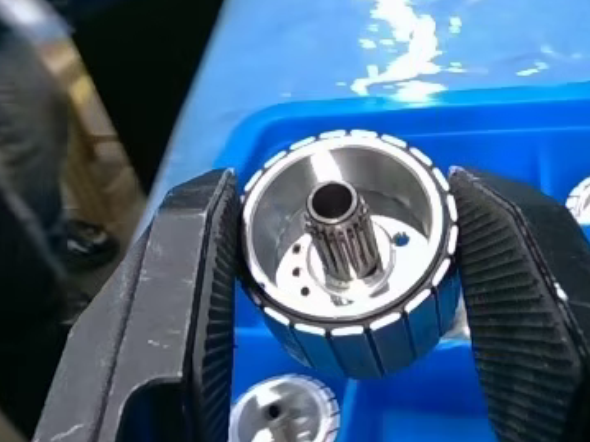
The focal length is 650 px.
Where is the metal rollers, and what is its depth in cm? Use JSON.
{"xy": [352, 258], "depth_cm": 8.8}
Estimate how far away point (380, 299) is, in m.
0.09
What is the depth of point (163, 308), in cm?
6.7
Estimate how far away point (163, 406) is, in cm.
6.1
